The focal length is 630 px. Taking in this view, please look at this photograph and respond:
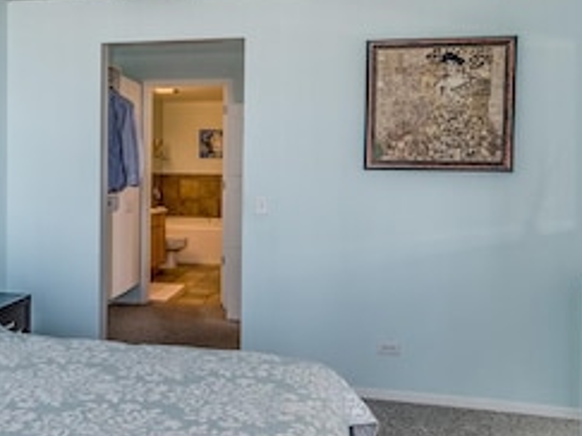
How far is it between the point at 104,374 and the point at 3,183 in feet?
6.98

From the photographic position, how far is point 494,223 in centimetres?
343

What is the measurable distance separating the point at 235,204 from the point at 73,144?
191 cm

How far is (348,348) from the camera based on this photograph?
3.54 metres

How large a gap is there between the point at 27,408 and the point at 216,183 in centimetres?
686

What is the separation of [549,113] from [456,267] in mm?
890

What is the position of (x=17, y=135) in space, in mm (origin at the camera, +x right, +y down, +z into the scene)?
(-1643, -496, 3495)

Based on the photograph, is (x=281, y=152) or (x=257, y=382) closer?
(x=257, y=382)

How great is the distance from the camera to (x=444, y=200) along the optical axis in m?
3.43

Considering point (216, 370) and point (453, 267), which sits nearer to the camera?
point (216, 370)

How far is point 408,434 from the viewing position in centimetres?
309

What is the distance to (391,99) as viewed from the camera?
3.36 meters

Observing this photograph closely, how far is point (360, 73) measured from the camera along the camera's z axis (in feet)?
11.1

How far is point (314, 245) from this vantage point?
351 cm

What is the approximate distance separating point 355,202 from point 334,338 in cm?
75

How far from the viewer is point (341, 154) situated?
3442 mm

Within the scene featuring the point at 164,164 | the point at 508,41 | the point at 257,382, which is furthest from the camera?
the point at 164,164

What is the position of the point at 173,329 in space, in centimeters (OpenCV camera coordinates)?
(-94, 84, 482)

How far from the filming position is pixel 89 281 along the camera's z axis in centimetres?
359

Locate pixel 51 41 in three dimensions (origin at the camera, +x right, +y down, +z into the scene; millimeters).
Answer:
(-1421, -1041, 3437)

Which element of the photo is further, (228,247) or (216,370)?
(228,247)

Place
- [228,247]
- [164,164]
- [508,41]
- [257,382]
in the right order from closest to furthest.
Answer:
[257,382], [508,41], [228,247], [164,164]

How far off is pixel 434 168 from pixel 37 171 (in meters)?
2.23
